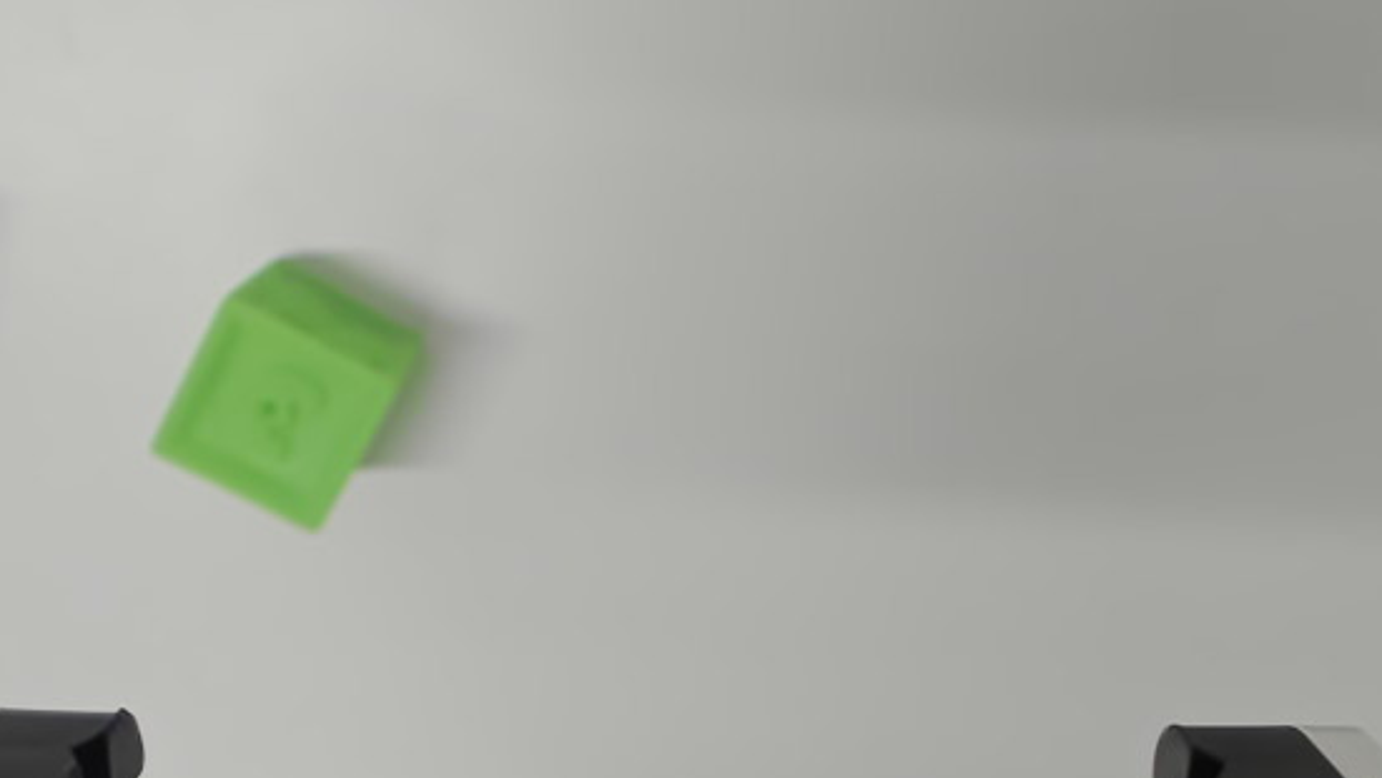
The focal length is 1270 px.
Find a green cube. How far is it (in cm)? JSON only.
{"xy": [289, 395], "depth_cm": 37.4}
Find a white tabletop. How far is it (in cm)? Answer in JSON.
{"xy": [906, 314], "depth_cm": 42.3}
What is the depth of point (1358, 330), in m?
0.429
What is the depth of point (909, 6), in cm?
39.2
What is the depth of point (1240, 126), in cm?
40.6
